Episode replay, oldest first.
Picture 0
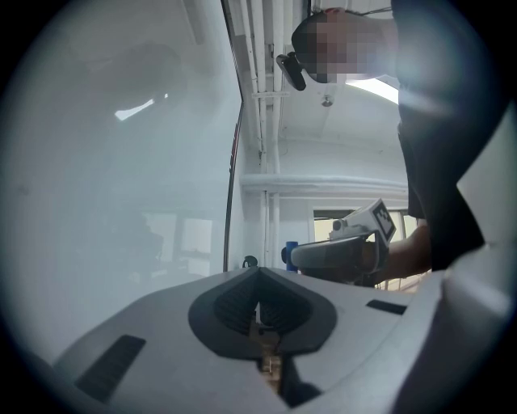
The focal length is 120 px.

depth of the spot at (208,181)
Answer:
The depth is 0.18 m.
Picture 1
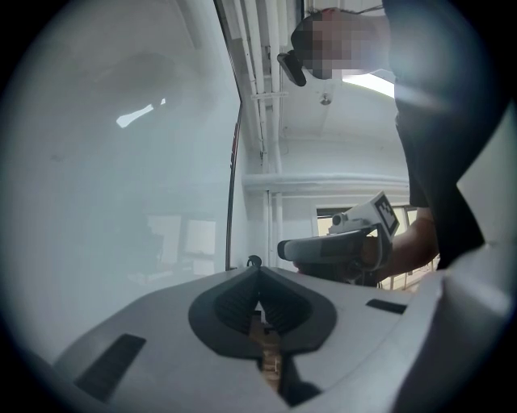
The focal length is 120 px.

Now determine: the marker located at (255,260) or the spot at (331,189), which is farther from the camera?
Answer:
Looks like the spot at (331,189).
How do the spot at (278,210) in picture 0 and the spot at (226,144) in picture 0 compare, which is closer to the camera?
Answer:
The spot at (226,144) in picture 0, it seems.
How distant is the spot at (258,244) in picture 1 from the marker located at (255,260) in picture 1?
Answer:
Somewhere around 0.49 m.
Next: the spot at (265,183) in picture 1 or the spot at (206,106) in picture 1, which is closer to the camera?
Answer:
I'd say the spot at (206,106) in picture 1.
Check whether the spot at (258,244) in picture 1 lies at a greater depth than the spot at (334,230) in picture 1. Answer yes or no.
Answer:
yes
